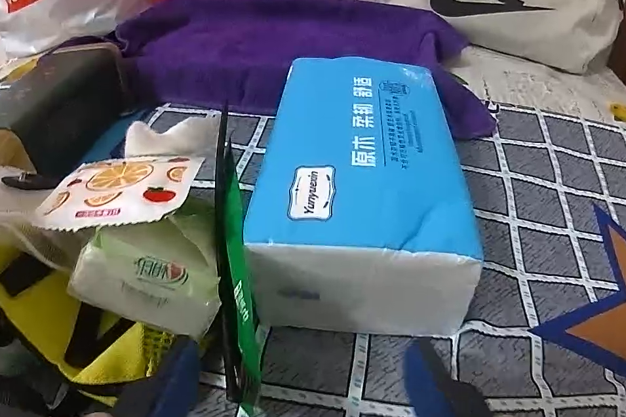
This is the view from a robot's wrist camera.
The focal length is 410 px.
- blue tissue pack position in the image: (x=363, y=214)
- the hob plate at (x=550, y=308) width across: Hob plate not found
